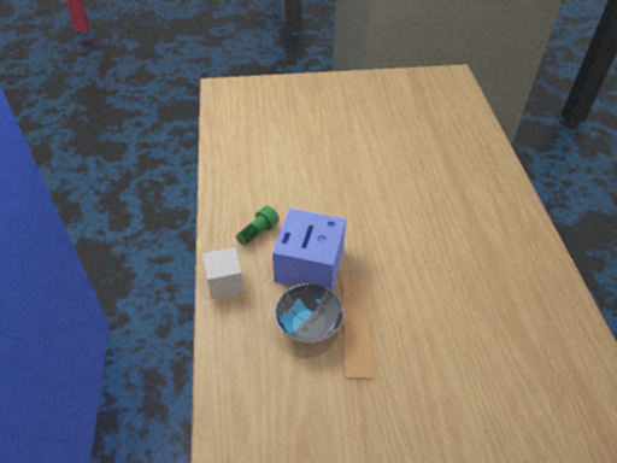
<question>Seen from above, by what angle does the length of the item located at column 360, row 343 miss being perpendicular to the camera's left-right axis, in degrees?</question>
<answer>0</answer>
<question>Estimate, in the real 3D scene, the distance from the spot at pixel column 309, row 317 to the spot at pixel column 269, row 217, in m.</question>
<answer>0.159</answer>
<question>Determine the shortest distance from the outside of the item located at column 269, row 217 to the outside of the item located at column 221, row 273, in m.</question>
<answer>0.030</answer>
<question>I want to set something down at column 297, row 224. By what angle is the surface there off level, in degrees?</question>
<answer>0</answer>
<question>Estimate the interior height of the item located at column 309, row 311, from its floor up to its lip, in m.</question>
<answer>0.026</answer>
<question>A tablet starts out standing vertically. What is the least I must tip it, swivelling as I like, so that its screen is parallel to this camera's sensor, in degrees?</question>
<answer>48</answer>
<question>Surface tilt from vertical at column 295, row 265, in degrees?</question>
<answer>0</answer>
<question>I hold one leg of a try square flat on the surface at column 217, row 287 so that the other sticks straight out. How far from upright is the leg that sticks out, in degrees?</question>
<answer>90</answer>
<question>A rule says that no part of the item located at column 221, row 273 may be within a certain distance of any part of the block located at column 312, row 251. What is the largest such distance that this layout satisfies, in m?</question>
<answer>0.040</answer>
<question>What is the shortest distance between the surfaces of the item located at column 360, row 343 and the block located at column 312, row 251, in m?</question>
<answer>0.007</answer>
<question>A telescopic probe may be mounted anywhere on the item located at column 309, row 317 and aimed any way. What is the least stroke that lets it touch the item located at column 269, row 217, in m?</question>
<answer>0.106</answer>
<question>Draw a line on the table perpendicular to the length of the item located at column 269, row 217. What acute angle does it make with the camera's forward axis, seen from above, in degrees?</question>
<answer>51</answer>
